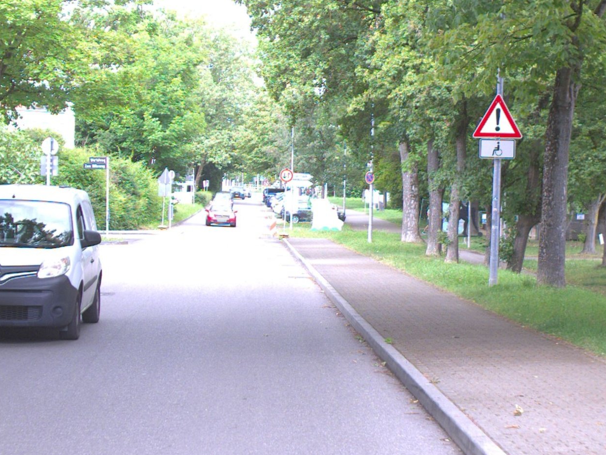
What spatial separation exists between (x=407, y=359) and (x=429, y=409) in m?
3.09

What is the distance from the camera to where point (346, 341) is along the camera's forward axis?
773 inches

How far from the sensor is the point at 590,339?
17.5 meters

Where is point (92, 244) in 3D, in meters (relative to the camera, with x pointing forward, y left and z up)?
(19.89, 2.51, -0.20)

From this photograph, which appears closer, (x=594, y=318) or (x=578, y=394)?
(x=578, y=394)

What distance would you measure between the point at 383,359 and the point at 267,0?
28.1 meters

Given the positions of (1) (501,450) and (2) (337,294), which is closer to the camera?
(1) (501,450)

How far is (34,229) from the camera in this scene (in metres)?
21.6

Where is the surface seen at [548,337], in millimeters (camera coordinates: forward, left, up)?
(18419, -2699, -1200)

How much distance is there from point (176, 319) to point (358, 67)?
20.7 metres

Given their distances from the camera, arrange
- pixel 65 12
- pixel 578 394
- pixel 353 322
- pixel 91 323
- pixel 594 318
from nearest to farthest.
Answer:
1. pixel 578 394
2. pixel 91 323
3. pixel 594 318
4. pixel 353 322
5. pixel 65 12

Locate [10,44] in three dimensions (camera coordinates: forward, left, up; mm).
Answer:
(57196, 10019, 6219)

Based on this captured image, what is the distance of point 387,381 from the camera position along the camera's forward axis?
15098 mm

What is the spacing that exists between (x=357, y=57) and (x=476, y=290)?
676 inches

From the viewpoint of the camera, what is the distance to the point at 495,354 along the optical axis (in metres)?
16.7

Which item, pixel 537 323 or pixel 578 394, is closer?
pixel 578 394

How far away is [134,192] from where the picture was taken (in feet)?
251

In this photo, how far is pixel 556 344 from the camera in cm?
1769

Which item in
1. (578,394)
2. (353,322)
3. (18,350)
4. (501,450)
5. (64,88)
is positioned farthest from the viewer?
(64,88)

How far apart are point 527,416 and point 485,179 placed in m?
25.4

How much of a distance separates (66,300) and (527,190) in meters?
21.1

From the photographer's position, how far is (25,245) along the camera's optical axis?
1979 centimetres

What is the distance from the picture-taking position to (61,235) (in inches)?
834
